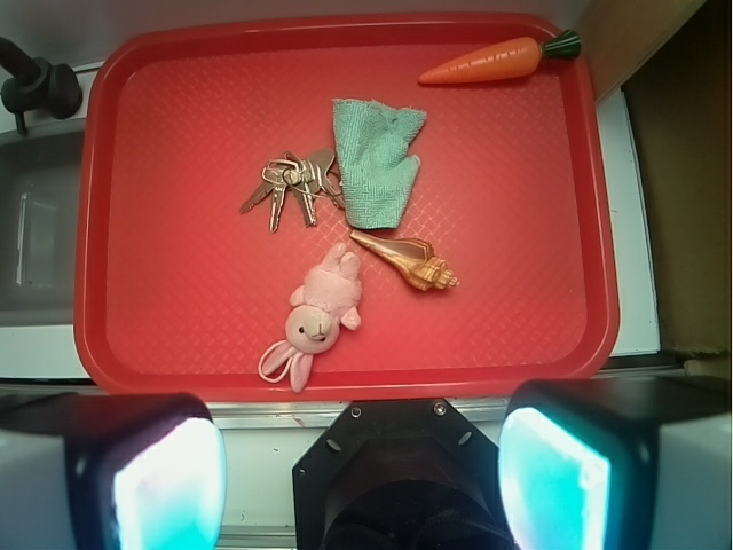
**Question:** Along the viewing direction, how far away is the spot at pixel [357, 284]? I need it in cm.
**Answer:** 26.9

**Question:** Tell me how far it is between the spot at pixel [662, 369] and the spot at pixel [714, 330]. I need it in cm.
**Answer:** 5.7

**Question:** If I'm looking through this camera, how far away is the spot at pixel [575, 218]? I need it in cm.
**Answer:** 29.1

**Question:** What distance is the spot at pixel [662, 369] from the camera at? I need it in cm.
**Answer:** 27.9

